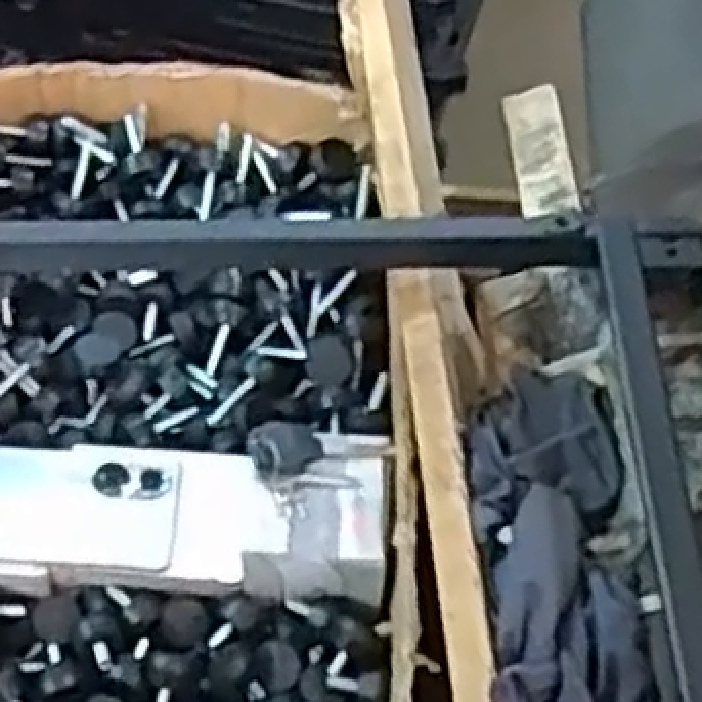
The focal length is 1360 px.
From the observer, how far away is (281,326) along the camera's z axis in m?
0.887

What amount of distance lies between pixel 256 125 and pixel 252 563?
0.332m

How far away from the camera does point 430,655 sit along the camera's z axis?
0.687m

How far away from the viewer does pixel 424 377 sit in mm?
751

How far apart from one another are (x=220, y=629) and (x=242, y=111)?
0.367 metres

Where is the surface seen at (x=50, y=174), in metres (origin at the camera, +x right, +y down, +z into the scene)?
(-0.215, -0.126, 0.953)

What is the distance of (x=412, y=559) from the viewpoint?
2.376 feet

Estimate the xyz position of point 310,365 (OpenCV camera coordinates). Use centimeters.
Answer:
(-2.7, 0.9, 87.8)

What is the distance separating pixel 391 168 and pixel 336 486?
19.8 centimetres

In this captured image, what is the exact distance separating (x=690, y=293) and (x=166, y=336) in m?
0.353

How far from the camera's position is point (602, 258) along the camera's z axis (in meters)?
0.740

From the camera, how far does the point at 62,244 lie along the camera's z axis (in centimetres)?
74.3

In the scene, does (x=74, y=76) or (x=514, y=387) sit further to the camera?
(x=74, y=76)

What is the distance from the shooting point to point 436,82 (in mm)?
1626

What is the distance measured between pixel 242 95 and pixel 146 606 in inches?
14.22

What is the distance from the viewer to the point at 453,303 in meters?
0.830

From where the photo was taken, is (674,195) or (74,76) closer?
(674,195)

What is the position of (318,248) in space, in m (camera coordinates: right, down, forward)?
(-0.019, -0.057, 0.756)

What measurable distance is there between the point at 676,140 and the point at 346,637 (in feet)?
1.156

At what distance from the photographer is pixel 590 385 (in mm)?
755
